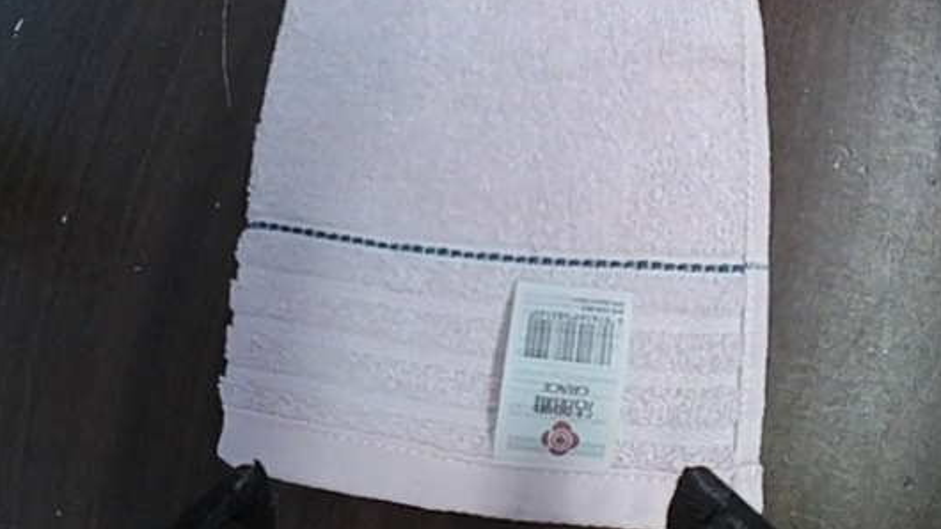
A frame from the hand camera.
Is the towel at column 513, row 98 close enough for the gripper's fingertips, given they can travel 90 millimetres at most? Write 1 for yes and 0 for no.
0

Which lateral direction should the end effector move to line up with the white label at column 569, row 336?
right

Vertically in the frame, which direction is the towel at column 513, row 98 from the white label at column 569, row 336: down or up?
up

